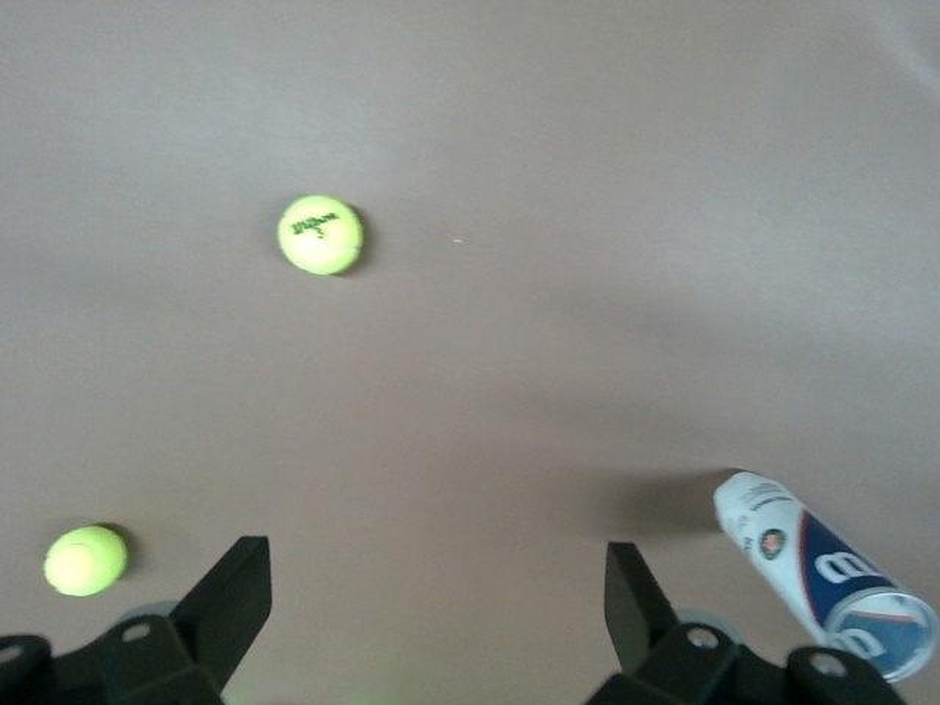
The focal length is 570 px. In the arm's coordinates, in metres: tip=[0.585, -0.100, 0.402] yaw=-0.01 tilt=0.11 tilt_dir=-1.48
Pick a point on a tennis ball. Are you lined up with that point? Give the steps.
Tennis ball: at (317, 231)
Going straight down, the gripper lands at: (459, 340)
Error right in the image ≈ -0.115 m
Error up in the image ≈ 0.107 m
Image right, in the arm's axes = (cos(yaw), sin(yaw)) = (cos(-0.01), sin(-0.01)) = (1.000, -0.010)
Image up, in the arm's axes = (-sin(yaw), cos(yaw)) = (0.010, 1.000)
Move = error right * image right + error up * image up = -0.115 * (1.000, -0.010) + 0.107 * (0.010, 1.000) = (-0.114, 0.108) m
Target = tip + move = (0.585, -0.100) + (-0.114, 0.108) = (0.471, 0.008) m
Length of the move = sqrt((-0.114)^2 + 0.108^2) = 0.157 m
Lined up (within 0.02 m)? 0.157 >= 0.02, so no
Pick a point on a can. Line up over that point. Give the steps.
Can: at (857, 610)
Going straight down, the gripper lands at: (459, 340)
Error right in the image ≈ 0.283 m
Error up in the image ≈ -0.169 m
Image right, in the arm's axes = (cos(yaw), sin(yaw)) = (cos(-0.01), sin(-0.01)) = (1.000, -0.010)
Image up, in the arm's axes = (-sin(yaw), cos(yaw)) = (0.010, 1.000)
Move = error right * image right + error up * image up = 0.283 * (1.000, -0.010) + (-0.169) * (0.010, 1.000) = (0.281, -0.172) m
Target = tip + move = (0.585, -0.100) + (0.281, -0.172) = (0.866, -0.272) m
Length of the move = sqrt(0.281^2 + (-0.172)^2) = 0.329 m
Lined up before moving (within 0.02 m)? 0.329 >= 0.02, so no
